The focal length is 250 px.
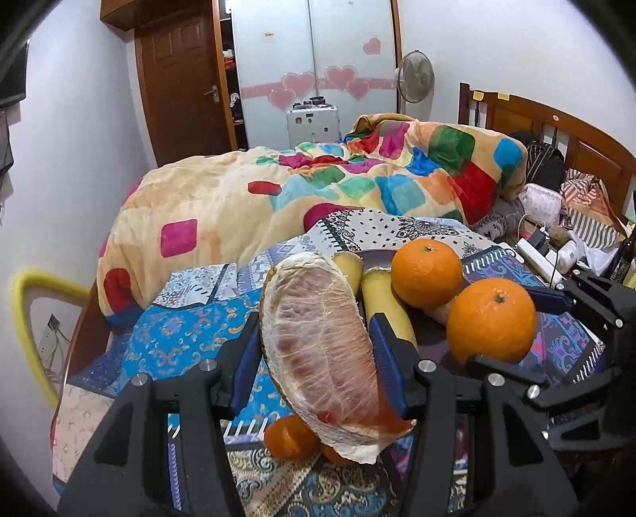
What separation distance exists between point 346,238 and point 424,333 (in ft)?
0.692

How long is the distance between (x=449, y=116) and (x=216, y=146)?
211.9 cm

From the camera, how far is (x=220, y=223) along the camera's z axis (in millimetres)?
453

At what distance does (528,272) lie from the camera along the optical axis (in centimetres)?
23.6

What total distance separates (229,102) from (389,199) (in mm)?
1666

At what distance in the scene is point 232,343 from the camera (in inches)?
3.48

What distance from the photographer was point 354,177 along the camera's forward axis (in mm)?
579

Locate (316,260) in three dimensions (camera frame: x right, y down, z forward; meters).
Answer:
(-0.001, 0.002, 0.110)

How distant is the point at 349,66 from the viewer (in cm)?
154.4

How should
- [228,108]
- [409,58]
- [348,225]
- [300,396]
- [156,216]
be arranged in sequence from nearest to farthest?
[300,396] → [348,225] → [156,216] → [409,58] → [228,108]

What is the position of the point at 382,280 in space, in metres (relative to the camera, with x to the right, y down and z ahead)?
(0.058, 0.021, 0.214)

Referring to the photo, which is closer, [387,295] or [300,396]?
[300,396]

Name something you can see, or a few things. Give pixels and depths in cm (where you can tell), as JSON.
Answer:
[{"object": "large peeled pomelo segment", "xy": [322, 350], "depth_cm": 9.8}, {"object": "colourful checked quilt", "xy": [278, 191]}, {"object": "dark plate", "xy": [433, 338], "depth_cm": 18.8}]

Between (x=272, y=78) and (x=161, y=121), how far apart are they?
1255 millimetres

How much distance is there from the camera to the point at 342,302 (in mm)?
108

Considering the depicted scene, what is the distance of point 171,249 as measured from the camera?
42.8 centimetres

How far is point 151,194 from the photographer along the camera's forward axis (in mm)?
512

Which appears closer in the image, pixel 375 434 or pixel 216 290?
pixel 375 434
